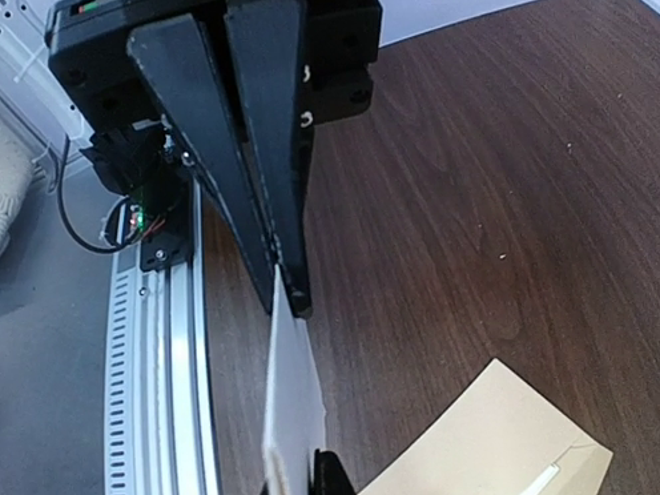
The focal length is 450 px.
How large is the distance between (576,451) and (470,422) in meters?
0.09

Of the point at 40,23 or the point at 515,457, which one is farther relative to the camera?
the point at 40,23

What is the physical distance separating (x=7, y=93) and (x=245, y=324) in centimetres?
53.9

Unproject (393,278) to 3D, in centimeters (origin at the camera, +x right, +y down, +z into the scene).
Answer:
(5.6, 2.8, 40.1)

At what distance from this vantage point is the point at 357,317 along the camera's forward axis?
0.39 m

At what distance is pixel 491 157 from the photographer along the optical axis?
1.439 feet

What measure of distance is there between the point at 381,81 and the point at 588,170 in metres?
0.28

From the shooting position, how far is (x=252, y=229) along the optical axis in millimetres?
97

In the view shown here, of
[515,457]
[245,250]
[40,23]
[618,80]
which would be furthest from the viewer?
[618,80]

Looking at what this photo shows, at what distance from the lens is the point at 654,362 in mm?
291

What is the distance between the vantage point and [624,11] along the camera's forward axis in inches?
19.61

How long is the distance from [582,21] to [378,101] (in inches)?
12.78

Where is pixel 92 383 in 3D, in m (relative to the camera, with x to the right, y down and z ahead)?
(-0.256, 0.151, 0.429)

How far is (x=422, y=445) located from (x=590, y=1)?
25.03 inches

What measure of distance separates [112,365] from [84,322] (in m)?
0.08

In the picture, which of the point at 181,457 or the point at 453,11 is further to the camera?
the point at 453,11

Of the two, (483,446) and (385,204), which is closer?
(483,446)

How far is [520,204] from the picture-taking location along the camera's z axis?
1.317ft

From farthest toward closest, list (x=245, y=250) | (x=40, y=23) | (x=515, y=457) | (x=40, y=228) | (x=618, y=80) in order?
(x=40, y=228), (x=618, y=80), (x=40, y=23), (x=515, y=457), (x=245, y=250)

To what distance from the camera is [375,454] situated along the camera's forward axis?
32.6 cm

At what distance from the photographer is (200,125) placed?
96mm

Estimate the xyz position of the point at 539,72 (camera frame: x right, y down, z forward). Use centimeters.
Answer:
(25.7, -20.8, 48.0)

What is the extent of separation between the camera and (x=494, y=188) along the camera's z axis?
418 millimetres
